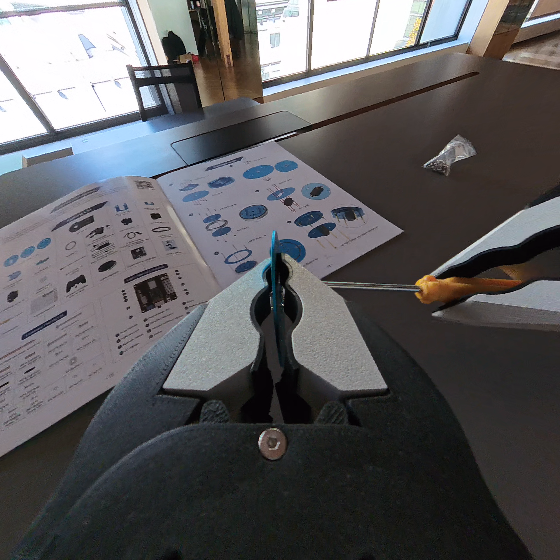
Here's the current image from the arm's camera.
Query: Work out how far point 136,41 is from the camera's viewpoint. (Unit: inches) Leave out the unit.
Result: 92.8
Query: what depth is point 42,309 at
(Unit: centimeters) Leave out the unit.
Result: 21.6
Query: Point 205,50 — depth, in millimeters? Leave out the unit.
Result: 2171
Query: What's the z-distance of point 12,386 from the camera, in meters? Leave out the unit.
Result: 0.180
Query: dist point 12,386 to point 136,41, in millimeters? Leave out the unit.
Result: 3516
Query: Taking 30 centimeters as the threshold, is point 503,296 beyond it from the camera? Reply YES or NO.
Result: NO.
